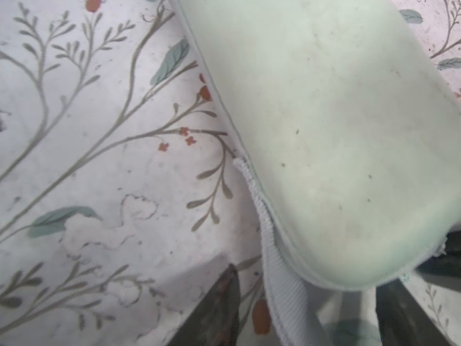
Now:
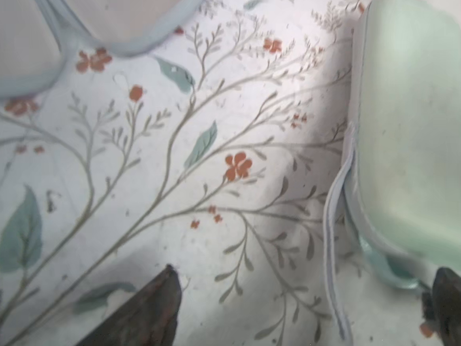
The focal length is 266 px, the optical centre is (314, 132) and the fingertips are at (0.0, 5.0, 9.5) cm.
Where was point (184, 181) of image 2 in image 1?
[150, 100]
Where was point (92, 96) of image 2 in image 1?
[42, 6]
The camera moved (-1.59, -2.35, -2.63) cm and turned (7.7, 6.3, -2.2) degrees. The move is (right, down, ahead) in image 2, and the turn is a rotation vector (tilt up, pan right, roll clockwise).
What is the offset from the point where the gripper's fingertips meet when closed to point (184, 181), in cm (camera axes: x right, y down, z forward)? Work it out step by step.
Same point in image 1: (150, 100)
Lens distortion: small
With the camera's turn undone = (150, 100) rotated by (-7.7, -6.3, 2.2) degrees = (109, 128)
Disparity in x = 109 - 184 = -75 px
Pixels from centre = 109 - 314 = -205 px
Depth = (focal length · move right - pixels from centre · move ahead) / disparity = (266 · (-1.59) - (-205) · (-2.63)) / (-75) = (-422.94 - 539.15) / (-75) = -962.09 / (-75) = 12.8 cm
Right of the camera ≈ -6.2 cm
Down from the camera ≈ 2.2 cm
Offset = (right, down, depth) - fingertips = (-6.2, 2.2, 12.8) - (0.0, 5.0, 9.5) = (-6.2, -2.8, 3.3) cm
Between the fingers? no
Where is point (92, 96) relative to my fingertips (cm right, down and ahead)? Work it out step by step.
Same point in image 1: (42, 6)
Lens distortion: small
With the camera's turn undone = (42, 6) rotated by (-7.7, -6.3, 2.2) degrees = (-1, 23)
Disparity in x = -1 - 92 = -93 px
Pixels from centre = -1 - 314 = -315 px
Depth = (focal length · move right - pixels from centre · move ahead) / disparity = (266 · (-1.59) - (-315) · (-2.63)) / (-93) = (-422.94 - 828.45) / (-93) = -1251.39 / (-93) = 13.5 cm
Right of the camera = (x - centre x) · depth / focal length = (92 - 314) · 13.5 / 266 = -11.3 cm
Down from the camera = (y - centre y) · depth / focal length = (96 - 132) · 13.5 / 266 = -1.8 cm
Offset = (right, down, depth) - fingertips = (-11.3, -1.8, 13.5) - (0.0, 5.0, 9.5) = (-11.3, -6.8, 4.0) cm
Between the fingers? no
